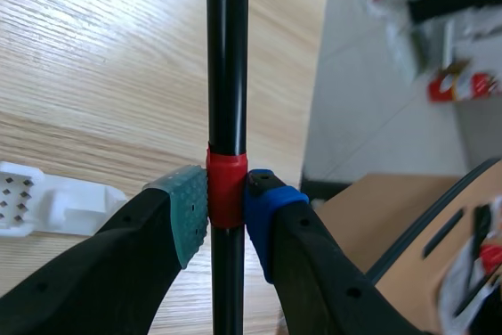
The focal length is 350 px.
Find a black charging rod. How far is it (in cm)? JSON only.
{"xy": [227, 64], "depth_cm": 10.4}
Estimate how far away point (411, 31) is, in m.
1.836
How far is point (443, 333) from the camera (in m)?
0.610
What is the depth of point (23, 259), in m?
0.245
